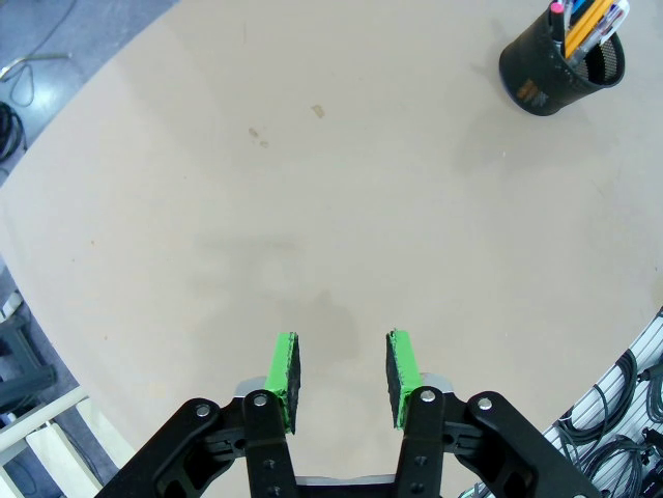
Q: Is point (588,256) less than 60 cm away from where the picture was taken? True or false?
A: true
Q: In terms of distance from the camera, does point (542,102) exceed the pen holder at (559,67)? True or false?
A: true
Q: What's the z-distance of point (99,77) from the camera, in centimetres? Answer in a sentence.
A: Along the camera's viewing axis, point (99,77) is 30.1 cm out.
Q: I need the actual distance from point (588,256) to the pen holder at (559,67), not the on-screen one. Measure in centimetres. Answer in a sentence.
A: The Euclidean distance from point (588,256) to the pen holder at (559,67) measures 19.3 cm.
